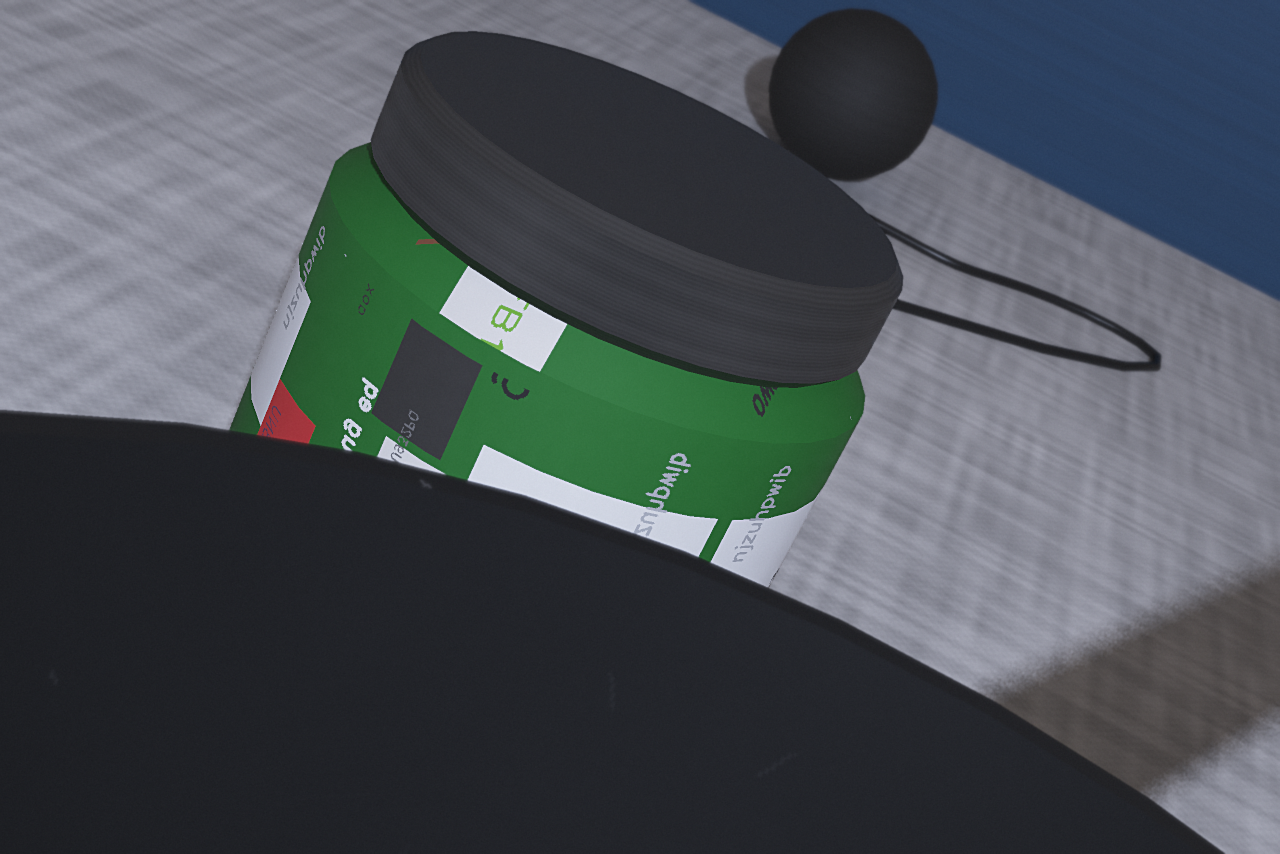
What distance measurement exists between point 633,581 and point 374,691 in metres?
0.024

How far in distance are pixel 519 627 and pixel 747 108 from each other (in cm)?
57.1

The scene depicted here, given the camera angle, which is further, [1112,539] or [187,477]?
[1112,539]

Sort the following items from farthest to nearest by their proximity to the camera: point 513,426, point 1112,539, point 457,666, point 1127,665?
point 1112,539 > point 1127,665 > point 513,426 > point 457,666

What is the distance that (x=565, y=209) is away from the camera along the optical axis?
0.785 feet

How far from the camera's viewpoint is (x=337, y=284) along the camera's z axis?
0.842 ft

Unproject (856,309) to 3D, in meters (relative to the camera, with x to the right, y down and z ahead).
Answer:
(0.027, -0.015, 0.255)

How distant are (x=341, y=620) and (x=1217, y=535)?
41.2cm

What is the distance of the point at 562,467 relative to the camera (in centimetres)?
24.7

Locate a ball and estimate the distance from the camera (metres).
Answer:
(853, 93), 0.654 metres

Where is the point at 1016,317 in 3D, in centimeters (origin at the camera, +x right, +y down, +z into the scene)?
(11.9, -3.5, 63.8)

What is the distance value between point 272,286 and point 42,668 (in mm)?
270

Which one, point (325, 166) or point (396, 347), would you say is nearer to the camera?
point (396, 347)

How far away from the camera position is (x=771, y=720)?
6.89 inches

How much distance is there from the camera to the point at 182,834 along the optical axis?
0.173 metres

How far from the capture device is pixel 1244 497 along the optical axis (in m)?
0.577

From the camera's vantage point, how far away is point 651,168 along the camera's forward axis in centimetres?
26.3

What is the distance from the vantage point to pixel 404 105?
255 mm
